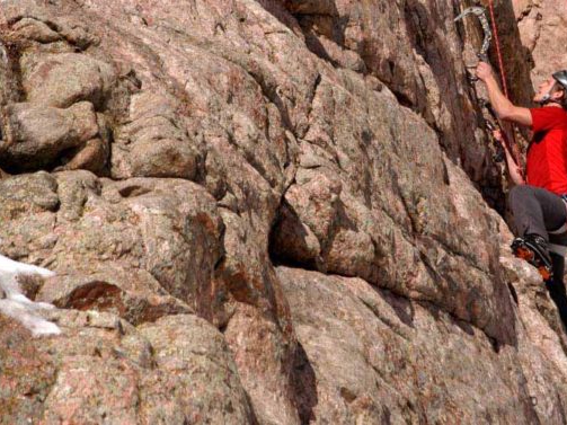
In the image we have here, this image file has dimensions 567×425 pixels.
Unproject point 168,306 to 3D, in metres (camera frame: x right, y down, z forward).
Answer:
(-0.50, 0.41, 4.89)

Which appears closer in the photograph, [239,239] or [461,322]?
[239,239]

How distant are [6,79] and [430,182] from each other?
480 cm

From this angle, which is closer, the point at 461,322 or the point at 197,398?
the point at 197,398

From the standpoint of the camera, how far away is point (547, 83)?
10583 mm

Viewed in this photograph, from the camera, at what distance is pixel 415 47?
38.5ft

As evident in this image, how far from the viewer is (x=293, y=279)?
22.1 ft

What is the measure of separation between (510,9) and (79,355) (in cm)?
1445

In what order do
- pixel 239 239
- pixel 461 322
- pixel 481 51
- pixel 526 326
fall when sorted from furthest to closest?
pixel 481 51 → pixel 526 326 → pixel 461 322 → pixel 239 239

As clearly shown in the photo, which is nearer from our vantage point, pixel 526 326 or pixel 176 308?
pixel 176 308

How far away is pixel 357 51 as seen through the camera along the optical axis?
10.3m

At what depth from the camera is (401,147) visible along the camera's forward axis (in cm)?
964

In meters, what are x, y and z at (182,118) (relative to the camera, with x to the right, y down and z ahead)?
(-0.57, -0.53, 6.32)

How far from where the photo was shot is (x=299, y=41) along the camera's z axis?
354 inches

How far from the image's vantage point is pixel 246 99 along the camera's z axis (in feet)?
23.8

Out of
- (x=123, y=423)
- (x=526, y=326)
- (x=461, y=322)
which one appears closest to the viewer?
(x=123, y=423)

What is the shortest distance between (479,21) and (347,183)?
777cm

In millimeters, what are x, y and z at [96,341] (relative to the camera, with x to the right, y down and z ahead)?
(-733, 504, 4405)

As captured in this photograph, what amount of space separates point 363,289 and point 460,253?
2174 mm

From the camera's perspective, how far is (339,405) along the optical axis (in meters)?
5.74

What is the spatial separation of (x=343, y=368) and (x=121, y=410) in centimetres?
212

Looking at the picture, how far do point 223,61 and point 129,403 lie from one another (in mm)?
3665

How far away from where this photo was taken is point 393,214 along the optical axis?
8.54 metres
